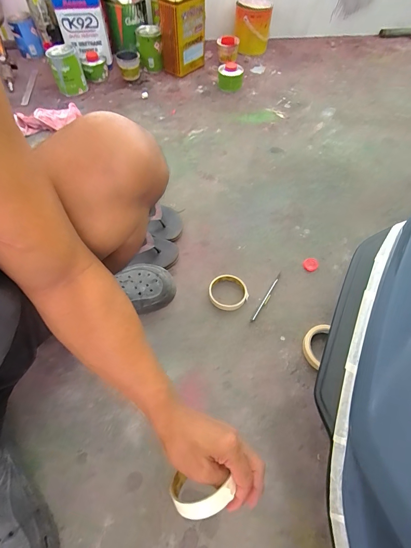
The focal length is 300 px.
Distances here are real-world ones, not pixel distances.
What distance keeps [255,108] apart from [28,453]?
1205 mm

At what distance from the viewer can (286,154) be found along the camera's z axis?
956 mm

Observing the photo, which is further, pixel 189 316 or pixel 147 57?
pixel 147 57

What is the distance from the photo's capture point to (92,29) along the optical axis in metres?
1.17

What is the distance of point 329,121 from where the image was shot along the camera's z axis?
3.437 feet

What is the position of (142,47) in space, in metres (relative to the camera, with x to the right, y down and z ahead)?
(-0.252, -0.906, 1.197)

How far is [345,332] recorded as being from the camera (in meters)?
0.44

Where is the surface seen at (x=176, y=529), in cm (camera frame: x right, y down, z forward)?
(-4.5, 39.8, 46.7)

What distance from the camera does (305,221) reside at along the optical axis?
2.648ft

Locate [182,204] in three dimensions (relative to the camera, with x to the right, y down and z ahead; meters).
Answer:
(-0.064, -0.198, 0.851)

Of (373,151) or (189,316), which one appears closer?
(189,316)

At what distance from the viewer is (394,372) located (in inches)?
13.46

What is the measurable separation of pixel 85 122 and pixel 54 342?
48.4 centimetres

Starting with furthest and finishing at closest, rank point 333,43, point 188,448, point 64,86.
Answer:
point 333,43, point 64,86, point 188,448

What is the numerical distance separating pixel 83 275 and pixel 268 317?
1.445 feet

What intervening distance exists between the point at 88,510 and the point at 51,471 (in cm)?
8.7

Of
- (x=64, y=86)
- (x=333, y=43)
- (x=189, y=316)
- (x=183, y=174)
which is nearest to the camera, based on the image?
(x=189, y=316)

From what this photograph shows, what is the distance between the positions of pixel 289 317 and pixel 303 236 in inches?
9.42

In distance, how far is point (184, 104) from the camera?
1.12m

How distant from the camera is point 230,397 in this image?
568 mm

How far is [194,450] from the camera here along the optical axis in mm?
335

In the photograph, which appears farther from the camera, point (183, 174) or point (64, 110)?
point (64, 110)

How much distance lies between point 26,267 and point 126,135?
17.2cm
